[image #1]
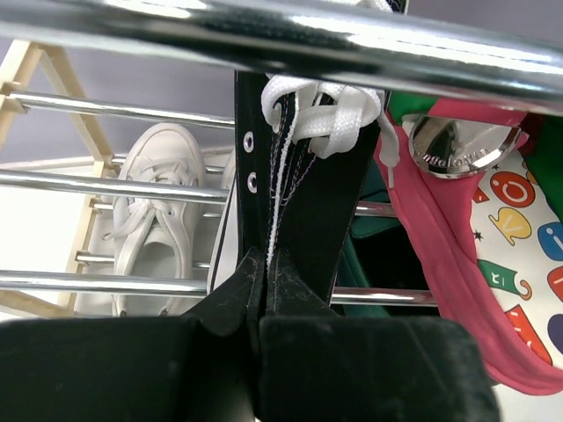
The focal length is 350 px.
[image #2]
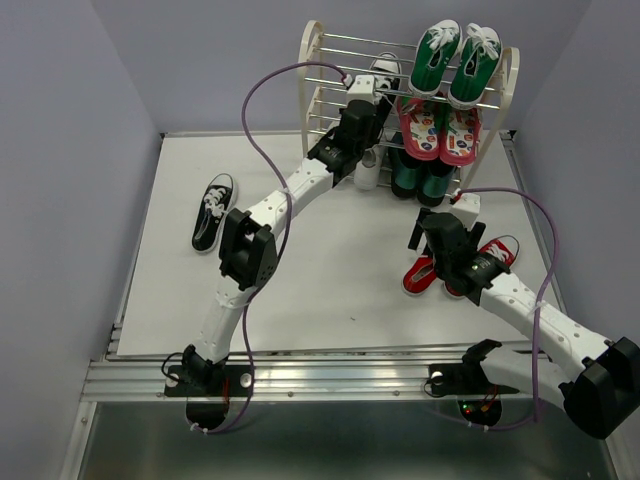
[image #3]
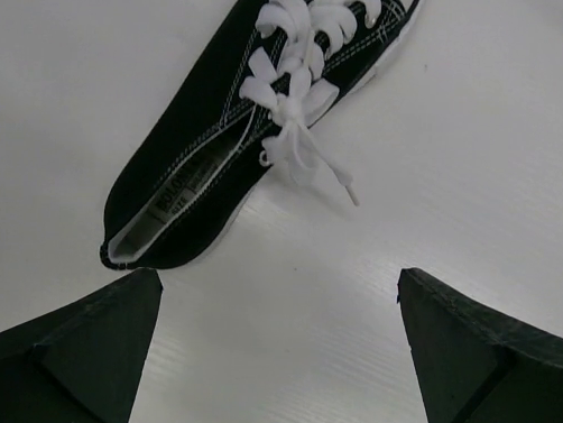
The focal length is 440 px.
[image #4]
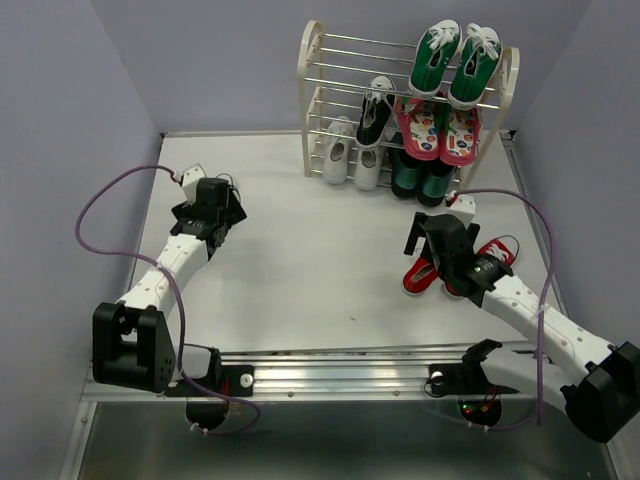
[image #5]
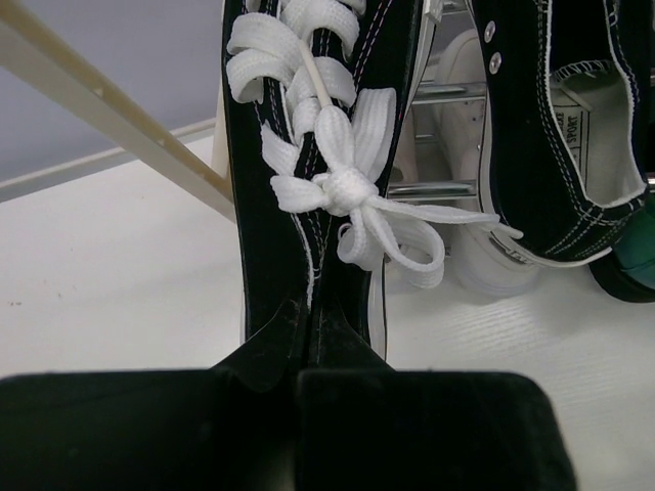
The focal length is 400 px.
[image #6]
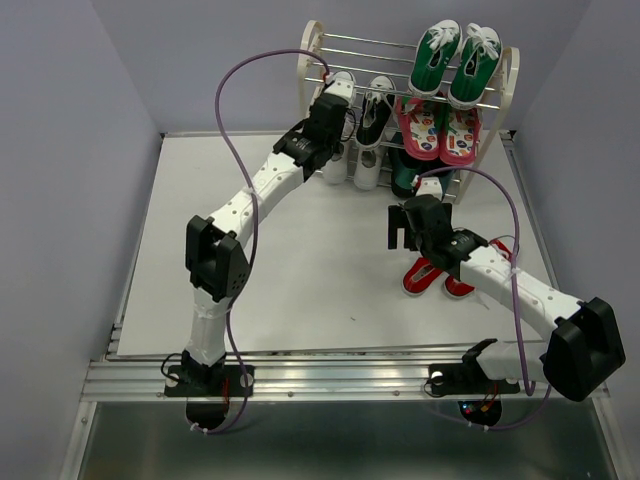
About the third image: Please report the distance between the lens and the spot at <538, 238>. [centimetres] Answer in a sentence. I'd say 28.7 centimetres.
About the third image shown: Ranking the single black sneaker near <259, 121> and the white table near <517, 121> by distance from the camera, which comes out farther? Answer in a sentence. The white table is the farther one.
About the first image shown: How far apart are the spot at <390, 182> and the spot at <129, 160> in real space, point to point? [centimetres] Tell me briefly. Roughly 25.5 centimetres in a straight line.
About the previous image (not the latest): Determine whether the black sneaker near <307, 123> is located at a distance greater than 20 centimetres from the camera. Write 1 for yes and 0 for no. 0
